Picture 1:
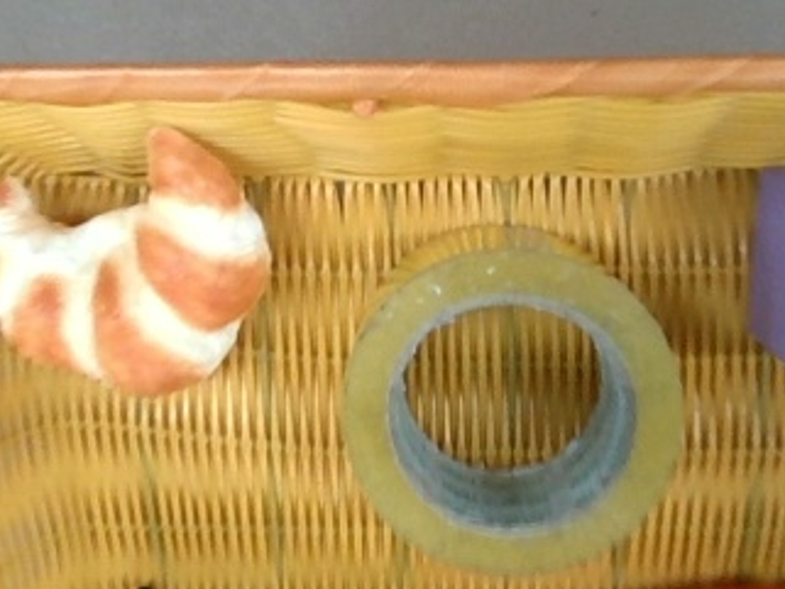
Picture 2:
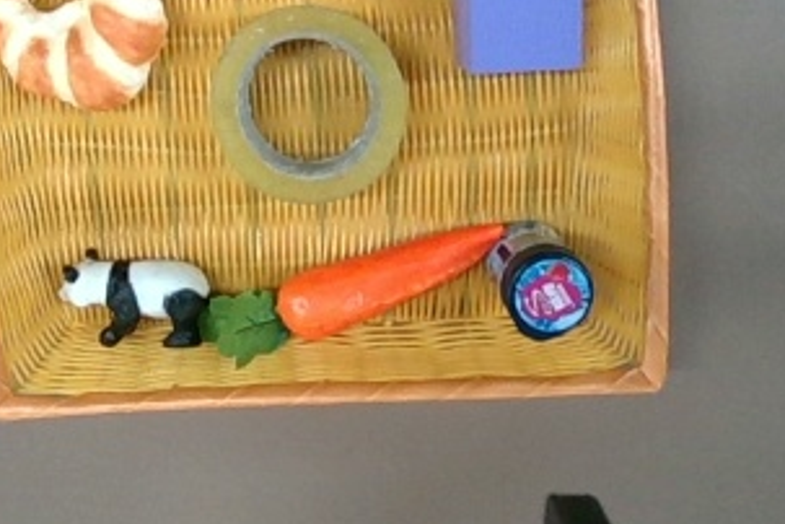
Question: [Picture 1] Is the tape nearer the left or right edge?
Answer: right

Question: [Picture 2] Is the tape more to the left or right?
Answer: left

